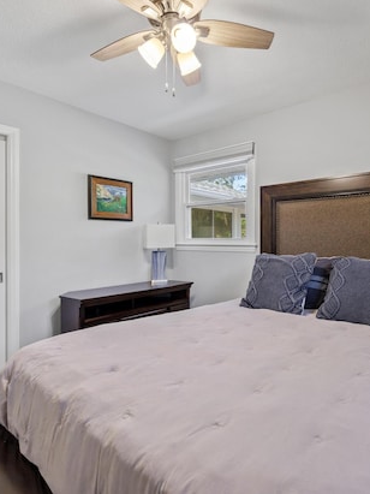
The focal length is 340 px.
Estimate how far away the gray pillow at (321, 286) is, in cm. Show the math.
Edge pixels: (326, 257), (310, 309)
Physical span ≈ 39.9 cm
Span in pixels = √((326 − 310)² + (309 − 257)²) = 54 px
Distance from the camera = focal length × physical span / span in pixels = 340 × 39.9 / 54 = 251.2 cm
